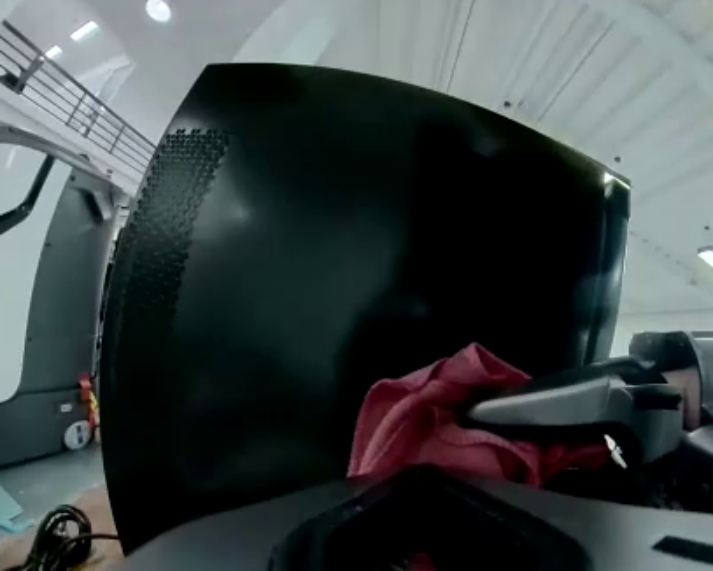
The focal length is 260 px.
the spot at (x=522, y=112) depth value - 67in.
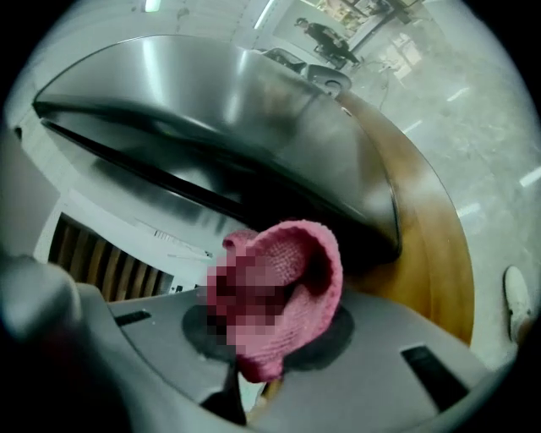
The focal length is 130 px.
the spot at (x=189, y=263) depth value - 40in.
